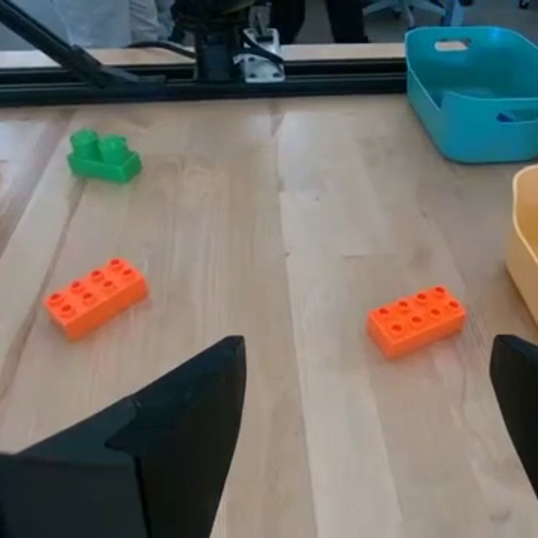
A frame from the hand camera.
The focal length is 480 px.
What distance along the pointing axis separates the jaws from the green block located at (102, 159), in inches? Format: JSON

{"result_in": 14.6}

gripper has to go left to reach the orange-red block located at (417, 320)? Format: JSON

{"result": false}

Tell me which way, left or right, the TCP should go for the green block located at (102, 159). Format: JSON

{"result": "left"}

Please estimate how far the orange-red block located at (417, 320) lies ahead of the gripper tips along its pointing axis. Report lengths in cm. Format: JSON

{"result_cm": 20.1}

